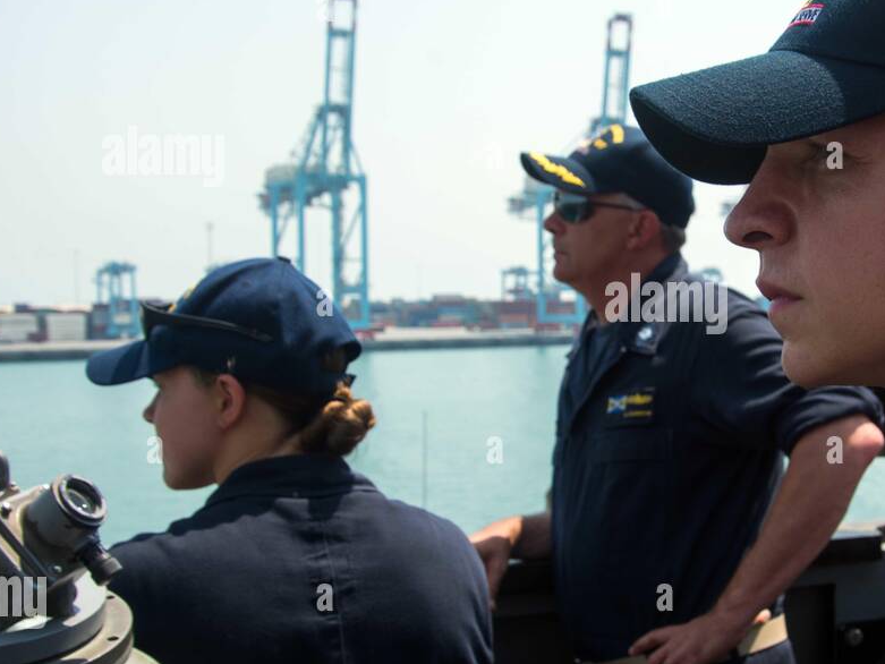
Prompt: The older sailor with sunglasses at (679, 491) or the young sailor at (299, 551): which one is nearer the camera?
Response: The young sailor

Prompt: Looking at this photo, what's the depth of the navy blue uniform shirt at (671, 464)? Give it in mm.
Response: 2037 millimeters

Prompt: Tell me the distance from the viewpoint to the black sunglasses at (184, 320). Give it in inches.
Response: 69.8 inches

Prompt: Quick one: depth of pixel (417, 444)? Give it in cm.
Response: 277.7 centimeters

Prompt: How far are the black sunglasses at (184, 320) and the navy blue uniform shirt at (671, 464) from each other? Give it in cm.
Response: 60.9 centimeters

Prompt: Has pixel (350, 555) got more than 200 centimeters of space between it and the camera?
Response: No

